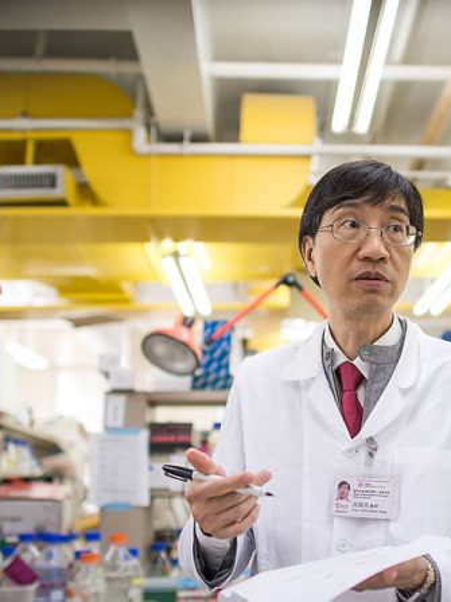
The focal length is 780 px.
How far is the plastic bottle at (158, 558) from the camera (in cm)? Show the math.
Edges: (158, 541), (158, 576)
Physical size ≈ 18.9 cm
Size in pixels = 576 - 541 = 35 px
Depth = focal length × physical size / size in pixels = 780 × 18.9 / 35 = 421.2 cm
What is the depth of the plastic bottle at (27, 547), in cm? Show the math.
Edges: (31, 533), (31, 565)
Physical size ≈ 15.1 cm
Size in pixels = 565 - 533 = 32 px
Depth = focal length × physical size / size in pixels = 780 × 15.1 / 32 = 368.1 cm
